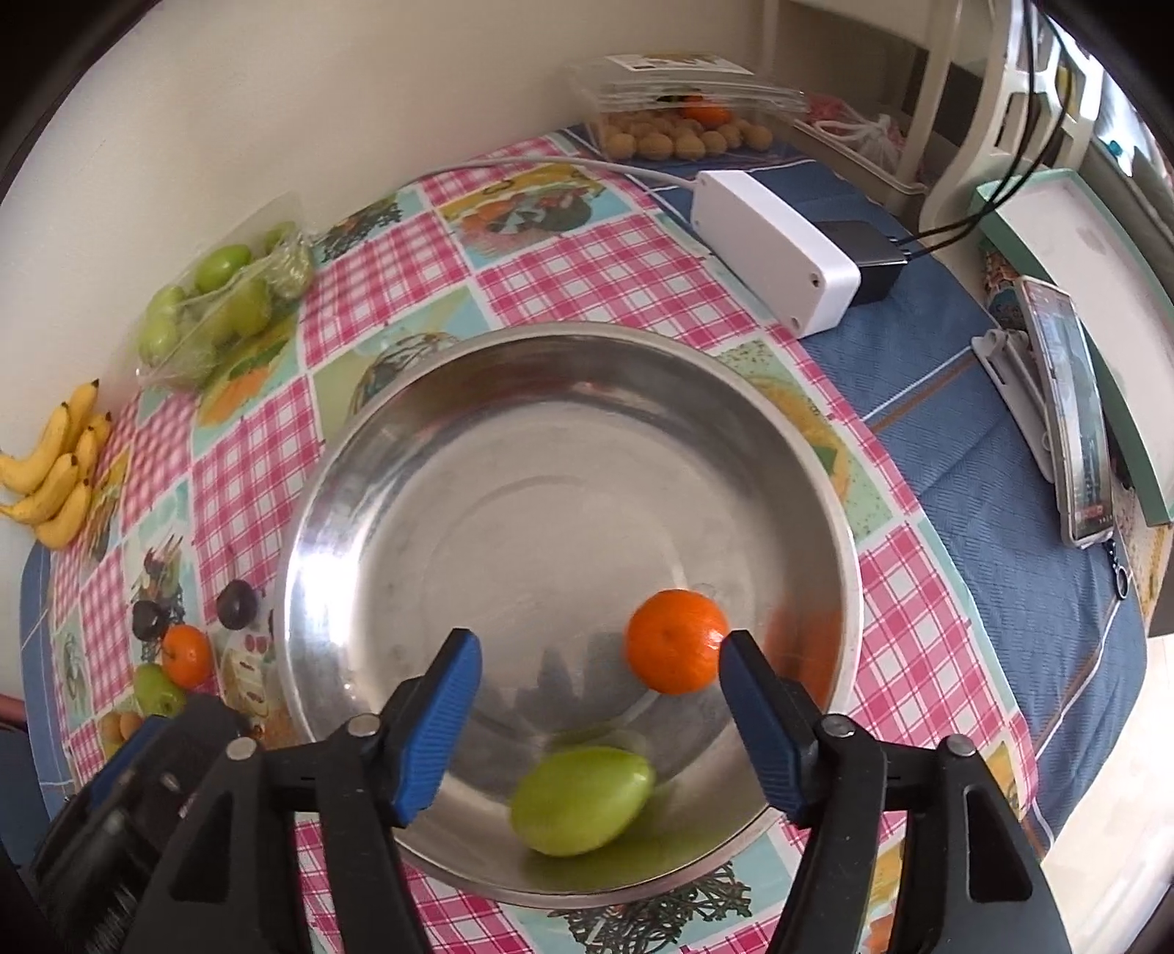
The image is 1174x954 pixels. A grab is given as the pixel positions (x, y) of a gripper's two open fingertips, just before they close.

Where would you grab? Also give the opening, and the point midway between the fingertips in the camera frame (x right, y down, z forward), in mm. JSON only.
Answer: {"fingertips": [[236, 647], [252, 566]], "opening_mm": 47, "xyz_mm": [-194, 50, 189]}

